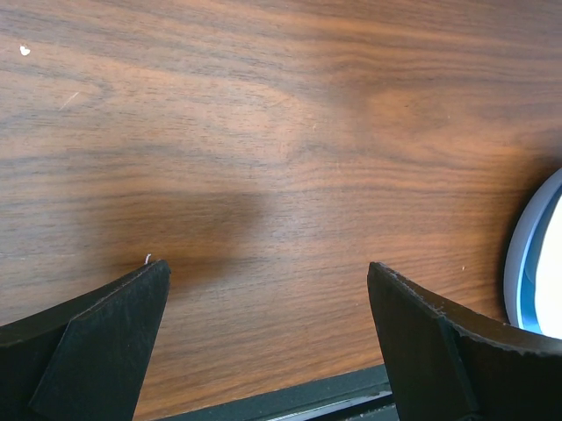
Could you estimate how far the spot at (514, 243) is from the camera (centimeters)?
27.7 centimeters

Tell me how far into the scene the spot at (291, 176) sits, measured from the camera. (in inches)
8.0 inches

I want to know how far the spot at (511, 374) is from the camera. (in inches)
2.2 inches

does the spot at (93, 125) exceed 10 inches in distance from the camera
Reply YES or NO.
NO

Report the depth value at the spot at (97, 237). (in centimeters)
16.8 centimeters

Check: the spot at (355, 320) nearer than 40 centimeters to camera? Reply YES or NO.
YES

